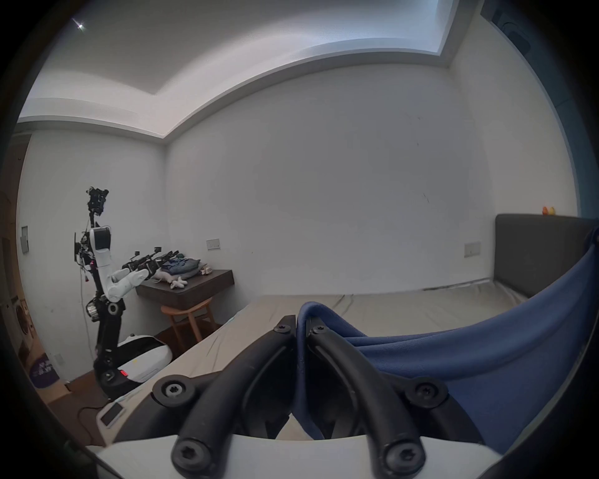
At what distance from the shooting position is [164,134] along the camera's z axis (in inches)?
57.43

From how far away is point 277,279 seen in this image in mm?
1380

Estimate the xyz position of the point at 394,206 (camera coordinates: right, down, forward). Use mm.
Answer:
(631, -225, 1062)

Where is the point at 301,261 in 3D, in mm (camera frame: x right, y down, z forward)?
(12, 153, 1298)

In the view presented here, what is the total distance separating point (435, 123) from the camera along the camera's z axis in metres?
0.86

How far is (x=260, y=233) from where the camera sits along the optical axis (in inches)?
53.68

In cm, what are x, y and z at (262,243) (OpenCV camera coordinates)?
(-29.0, 2.6, 137.1)

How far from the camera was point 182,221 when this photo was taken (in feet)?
5.30

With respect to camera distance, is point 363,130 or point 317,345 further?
point 363,130

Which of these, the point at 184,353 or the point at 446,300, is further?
the point at 446,300

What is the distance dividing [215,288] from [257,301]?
36.1 cm

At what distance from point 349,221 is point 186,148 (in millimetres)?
1829

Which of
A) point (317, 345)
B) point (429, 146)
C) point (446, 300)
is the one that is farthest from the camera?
point (429, 146)

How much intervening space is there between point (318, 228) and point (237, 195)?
0.72 meters

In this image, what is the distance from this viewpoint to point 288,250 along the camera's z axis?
131.7cm

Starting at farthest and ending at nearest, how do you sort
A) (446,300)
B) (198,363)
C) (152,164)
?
1. (152,164)
2. (446,300)
3. (198,363)

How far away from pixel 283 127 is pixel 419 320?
1.56 m

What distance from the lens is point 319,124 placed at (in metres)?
1.12

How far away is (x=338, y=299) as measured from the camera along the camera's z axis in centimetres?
116.9

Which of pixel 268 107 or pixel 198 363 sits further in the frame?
pixel 268 107

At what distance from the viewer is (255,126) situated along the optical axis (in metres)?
1.25

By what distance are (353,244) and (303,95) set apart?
4.052ft

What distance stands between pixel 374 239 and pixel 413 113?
100.9cm
